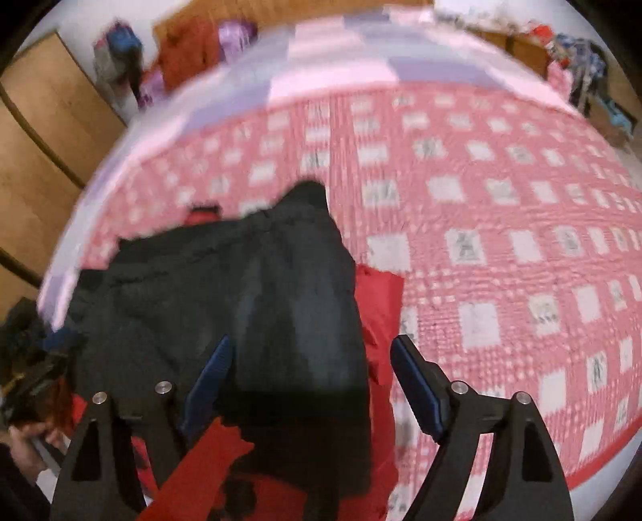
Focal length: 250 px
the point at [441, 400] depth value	7 centimeters.
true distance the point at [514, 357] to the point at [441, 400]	15 centimeters.
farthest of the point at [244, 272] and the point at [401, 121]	The point at [401, 121].
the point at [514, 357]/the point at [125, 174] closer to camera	The point at [514, 357].
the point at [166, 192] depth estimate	37 centimeters.
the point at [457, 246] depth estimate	20 centimeters.
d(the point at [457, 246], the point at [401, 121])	22 centimeters.
